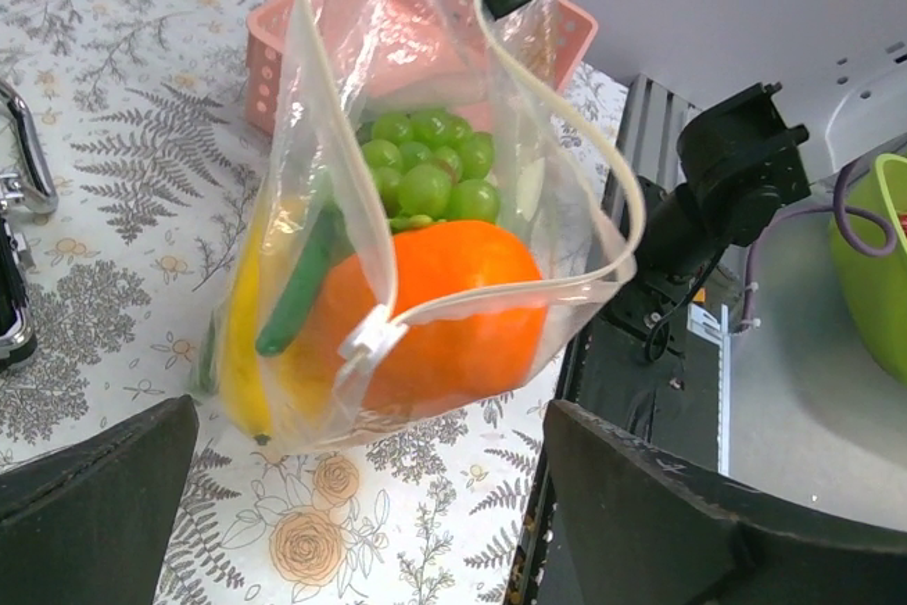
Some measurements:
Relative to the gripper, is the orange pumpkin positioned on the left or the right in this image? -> Right
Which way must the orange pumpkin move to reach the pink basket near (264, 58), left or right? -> Left
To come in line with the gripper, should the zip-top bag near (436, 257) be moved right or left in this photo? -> Left
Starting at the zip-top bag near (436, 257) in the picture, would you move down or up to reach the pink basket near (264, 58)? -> Up
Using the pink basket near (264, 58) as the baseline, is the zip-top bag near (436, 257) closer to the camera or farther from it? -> Closer
